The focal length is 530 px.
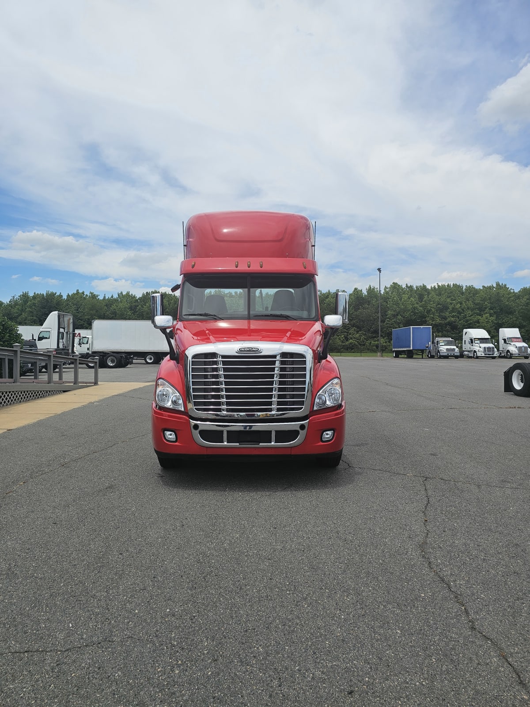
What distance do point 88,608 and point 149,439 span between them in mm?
5150

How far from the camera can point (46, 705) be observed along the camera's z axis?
2.10 m

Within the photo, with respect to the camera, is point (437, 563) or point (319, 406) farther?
point (319, 406)

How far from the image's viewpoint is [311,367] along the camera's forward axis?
5.25m

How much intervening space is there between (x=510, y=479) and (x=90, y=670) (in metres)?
4.62

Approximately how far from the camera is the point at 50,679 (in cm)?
226

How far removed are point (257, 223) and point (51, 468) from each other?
402 centimetres

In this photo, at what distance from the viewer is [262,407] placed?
17.0ft

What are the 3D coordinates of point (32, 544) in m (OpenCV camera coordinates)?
(-1.68, 1.38, 3.79)

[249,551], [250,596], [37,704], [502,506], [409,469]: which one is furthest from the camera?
[409,469]

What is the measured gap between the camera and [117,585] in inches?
123

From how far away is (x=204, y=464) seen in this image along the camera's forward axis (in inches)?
243

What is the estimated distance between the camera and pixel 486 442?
7.50 m

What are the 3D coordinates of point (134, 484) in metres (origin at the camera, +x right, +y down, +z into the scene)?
(-1.34, 1.34, 5.40)

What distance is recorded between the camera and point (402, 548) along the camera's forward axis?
368 cm

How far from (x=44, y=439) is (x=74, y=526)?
4366 mm

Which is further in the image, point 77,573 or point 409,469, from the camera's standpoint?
point 409,469

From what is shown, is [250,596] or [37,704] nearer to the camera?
[37,704]

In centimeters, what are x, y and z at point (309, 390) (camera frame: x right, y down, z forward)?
(44, 37, 521)

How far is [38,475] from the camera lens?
5.88 metres

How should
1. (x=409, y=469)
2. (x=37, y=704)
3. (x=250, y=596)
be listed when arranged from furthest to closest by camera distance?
(x=409, y=469), (x=250, y=596), (x=37, y=704)

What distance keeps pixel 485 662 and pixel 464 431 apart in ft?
21.2

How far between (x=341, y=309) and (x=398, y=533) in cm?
330
